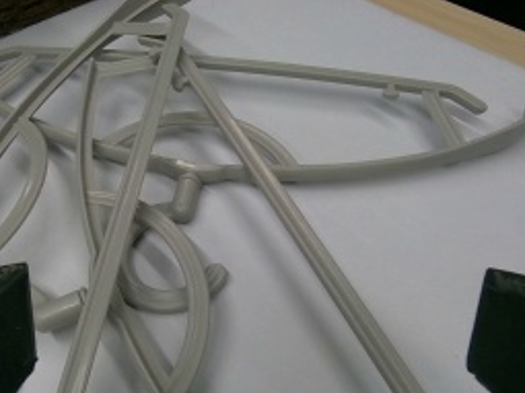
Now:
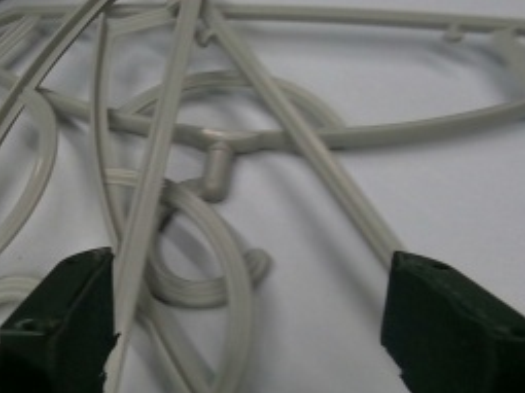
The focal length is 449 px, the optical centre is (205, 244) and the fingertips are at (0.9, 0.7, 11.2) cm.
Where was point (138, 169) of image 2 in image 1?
[117, 192]
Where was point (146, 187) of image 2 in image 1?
[123, 208]
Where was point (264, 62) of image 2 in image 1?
[229, 107]
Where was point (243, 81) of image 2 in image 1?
[212, 121]
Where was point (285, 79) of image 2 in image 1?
[247, 121]
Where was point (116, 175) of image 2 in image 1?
[97, 197]
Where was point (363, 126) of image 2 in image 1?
[312, 164]
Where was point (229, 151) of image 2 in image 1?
[197, 180]
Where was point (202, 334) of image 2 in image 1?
[165, 335]
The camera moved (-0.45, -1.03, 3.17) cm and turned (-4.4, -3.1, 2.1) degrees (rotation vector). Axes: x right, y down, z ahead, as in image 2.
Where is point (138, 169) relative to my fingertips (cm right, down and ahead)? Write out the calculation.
In image 1: (117, 192)
Lens distortion: small
Without the rotation = (117, 192) rotated by (4.4, 3.1, -2.1) degrees = (139, 160)
Parallax in y = 160 - 169 = -9 px, too small to triangulate
Estimated depth: about 22.4 cm
Right of the camera = (x - centre x) * depth / focal length = (138 - 205) * 22.4 / 449 = -3.3 cm
Down from the camera = (y - centre y) * depth / focal length = (169 - 244) * 22.4 / 449 = -3.7 cm
From the fingertips = (right, down, depth) - fingertips = (-3.3, -3.7, 22.4) - (0.9, 0.7, 11.2) = (-4.2, -4.4, 11.2) cm
Would closing now pinch that exact spot? no
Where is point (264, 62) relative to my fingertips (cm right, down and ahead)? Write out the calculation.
In image 1: (229, 107)
Lens distortion: small, but the parallax is too slight for a reliable depth
Estimated depth: about 27.0 cm
Right of the camera = (x - centre x) * depth / focal length = (264 - 205) * 27.0 / 449 = 3.5 cm
Down from the camera = (y - centre y) * depth / focal length = (62 - 244) * 27.0 / 449 = -10.9 cm
From the fingertips = (right, down, depth) - fingertips = (3.5, -10.9, 27.0) - (0.9, 0.7, 11.2) = (2.6, -11.6, 15.8) cm
Would closing now pinch that exact spot? no
